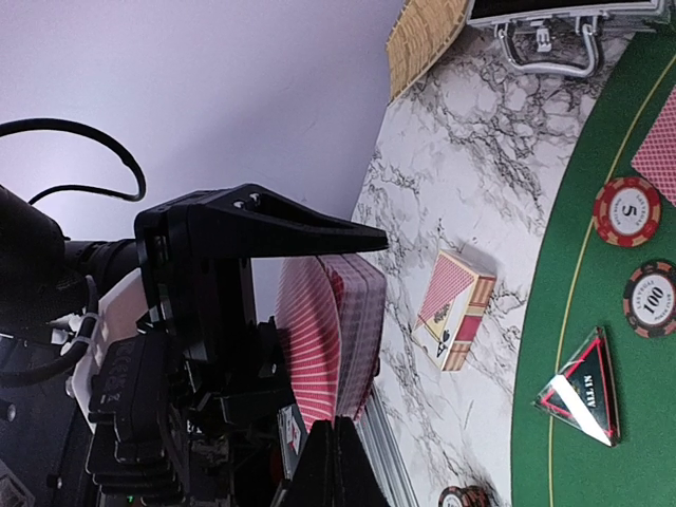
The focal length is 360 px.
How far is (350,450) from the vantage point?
7.4 centimetres

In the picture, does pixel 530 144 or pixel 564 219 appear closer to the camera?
pixel 564 219

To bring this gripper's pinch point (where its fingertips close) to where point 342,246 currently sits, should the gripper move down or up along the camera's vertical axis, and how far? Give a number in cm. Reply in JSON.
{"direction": "up", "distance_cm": 5.3}

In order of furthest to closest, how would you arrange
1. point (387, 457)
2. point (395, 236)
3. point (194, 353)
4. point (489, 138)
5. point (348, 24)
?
point (348, 24) → point (395, 236) → point (387, 457) → point (489, 138) → point (194, 353)

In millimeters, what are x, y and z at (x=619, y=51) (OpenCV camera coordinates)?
(190, -130, 159)

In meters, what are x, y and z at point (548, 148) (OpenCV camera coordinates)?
(0.162, -0.076, 0.228)

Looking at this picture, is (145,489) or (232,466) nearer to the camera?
(145,489)

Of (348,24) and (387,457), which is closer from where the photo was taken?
(387,457)

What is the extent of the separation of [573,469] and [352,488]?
195mm

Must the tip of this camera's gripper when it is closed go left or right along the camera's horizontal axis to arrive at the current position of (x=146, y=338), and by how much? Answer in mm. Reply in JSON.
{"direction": "left", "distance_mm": 60}

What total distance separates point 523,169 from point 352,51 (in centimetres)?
38.3

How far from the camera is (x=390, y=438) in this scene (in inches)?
15.10

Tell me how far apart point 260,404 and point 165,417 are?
0.079 metres

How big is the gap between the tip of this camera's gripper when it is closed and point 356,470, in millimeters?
28

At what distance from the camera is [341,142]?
598mm

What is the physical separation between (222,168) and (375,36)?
0.332 metres

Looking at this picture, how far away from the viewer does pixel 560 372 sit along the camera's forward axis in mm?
184

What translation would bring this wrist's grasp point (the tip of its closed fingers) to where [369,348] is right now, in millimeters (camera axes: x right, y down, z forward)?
(13, -18, 28)

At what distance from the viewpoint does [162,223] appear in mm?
133

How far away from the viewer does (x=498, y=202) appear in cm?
28.0

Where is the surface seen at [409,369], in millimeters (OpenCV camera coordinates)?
(87, 129, 375)

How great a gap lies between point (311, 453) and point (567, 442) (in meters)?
0.195

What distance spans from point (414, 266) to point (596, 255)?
23.1cm

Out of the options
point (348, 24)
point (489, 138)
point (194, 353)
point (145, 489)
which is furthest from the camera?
point (348, 24)

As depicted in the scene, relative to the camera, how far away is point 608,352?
0.160 metres

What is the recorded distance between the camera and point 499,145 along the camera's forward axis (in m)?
0.283

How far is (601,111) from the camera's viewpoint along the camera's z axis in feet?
0.587
